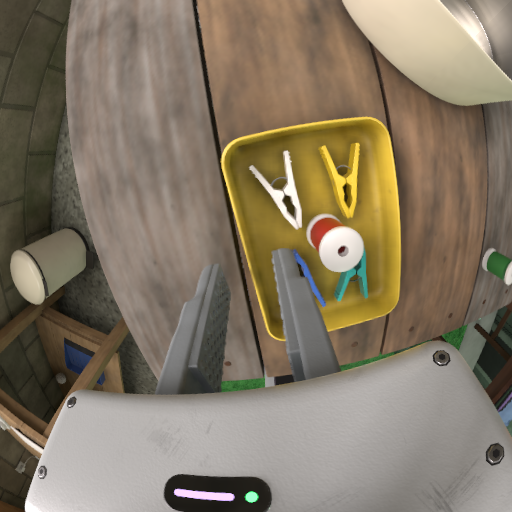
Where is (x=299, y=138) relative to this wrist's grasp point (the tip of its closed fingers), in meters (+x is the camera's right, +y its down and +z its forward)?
(0.034, -0.085, 0.003)

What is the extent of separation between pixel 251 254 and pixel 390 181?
0.111 meters

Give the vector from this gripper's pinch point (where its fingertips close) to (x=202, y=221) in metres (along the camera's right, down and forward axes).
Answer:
(-0.037, -0.030, 0.028)

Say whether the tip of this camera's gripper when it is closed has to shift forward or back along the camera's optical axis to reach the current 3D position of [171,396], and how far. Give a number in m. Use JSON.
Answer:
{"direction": "back", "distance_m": 0.099}

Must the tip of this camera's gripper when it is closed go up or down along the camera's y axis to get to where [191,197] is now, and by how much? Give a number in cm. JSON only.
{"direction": "up", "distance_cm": 4.7}

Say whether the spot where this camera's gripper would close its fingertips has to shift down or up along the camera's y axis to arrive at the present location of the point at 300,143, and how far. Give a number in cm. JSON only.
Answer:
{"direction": "up", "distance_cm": 8.2}

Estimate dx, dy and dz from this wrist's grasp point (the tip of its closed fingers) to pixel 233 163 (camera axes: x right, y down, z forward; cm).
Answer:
(-1.2, -6.8, 0.9)

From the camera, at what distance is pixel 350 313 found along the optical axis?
0.606 feet

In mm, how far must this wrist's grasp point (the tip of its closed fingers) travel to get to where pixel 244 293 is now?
58

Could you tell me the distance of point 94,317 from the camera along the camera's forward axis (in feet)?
3.755

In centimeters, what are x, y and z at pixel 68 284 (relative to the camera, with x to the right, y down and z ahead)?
(-108.7, 16.5, 106.8)

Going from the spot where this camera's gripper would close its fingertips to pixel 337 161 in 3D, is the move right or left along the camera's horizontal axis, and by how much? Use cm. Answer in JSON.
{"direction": "right", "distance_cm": 6.2}

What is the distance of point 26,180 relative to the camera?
667mm

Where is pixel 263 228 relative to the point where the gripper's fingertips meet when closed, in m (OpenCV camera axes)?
(0.009, -0.024, 0.028)

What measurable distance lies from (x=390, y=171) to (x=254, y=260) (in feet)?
0.385

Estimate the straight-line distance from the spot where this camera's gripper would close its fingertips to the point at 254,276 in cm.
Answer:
1.6

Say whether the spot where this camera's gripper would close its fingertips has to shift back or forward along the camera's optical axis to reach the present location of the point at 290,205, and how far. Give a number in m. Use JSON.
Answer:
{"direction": "forward", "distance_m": 0.022}

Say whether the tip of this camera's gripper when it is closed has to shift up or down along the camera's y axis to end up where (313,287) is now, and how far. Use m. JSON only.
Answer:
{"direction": "down", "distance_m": 0.021}

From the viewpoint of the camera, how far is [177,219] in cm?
17.4

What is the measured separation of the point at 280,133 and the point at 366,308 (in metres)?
0.153
